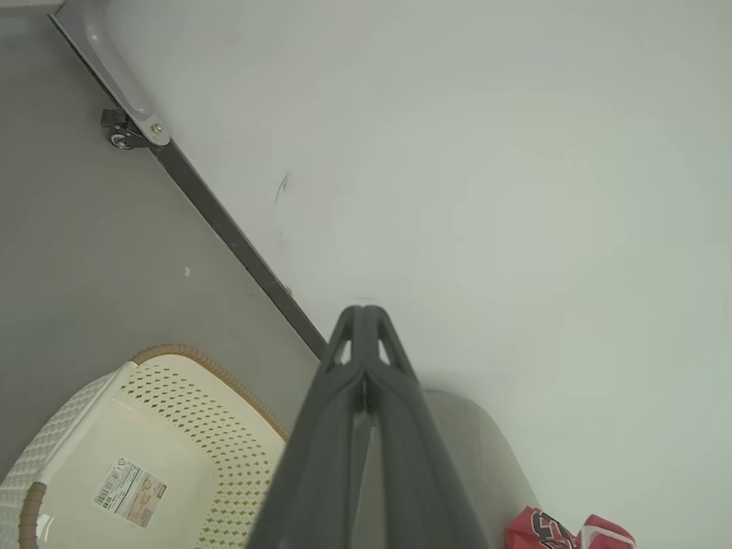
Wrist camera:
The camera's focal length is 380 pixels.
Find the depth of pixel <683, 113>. 43.5 centimeters
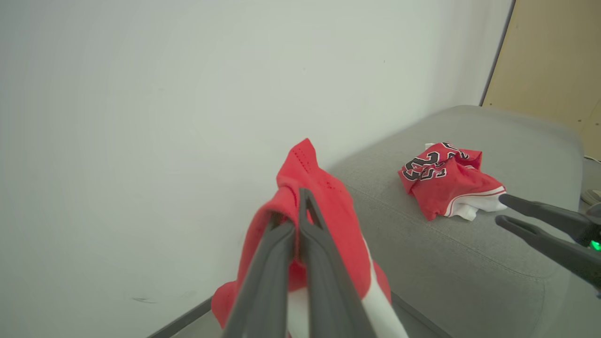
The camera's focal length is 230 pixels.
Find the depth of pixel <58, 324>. 40.5 centimeters
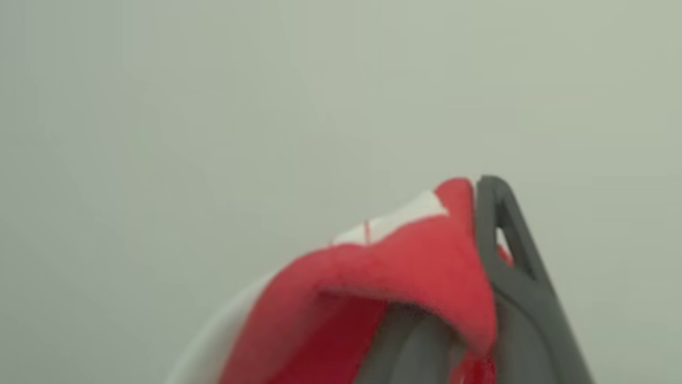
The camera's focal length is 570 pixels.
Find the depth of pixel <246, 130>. 56.3 centimeters
